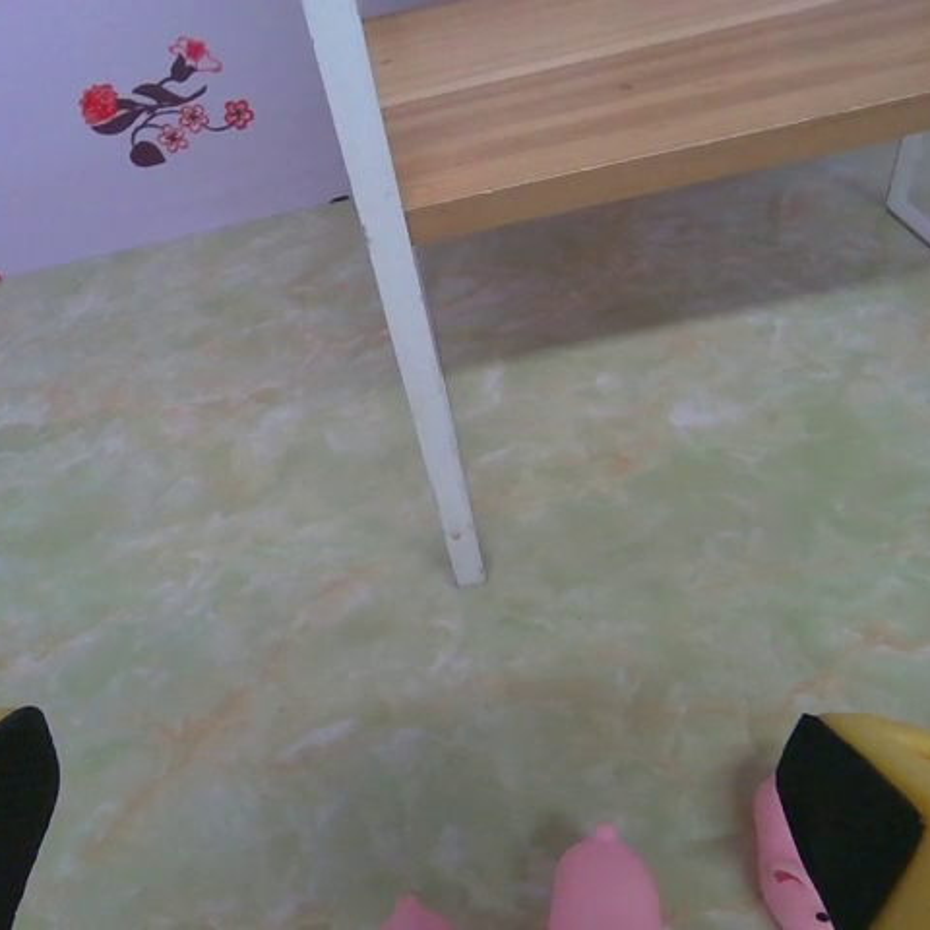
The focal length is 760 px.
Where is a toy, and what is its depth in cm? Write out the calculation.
Pixel: (601, 886)
Opposite edges: (557, 876), (651, 876)
Apparent span = 651 - 557 = 94 px
True span: about 2.6 cm
Depth = focal length * true span / apparent span = 760 * 2.6 / 94 = 21.0 cm
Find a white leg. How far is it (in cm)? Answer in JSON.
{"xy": [392, 243], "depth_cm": 20.6}
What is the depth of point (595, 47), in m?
0.264
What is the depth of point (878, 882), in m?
0.076
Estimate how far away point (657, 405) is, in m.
0.363
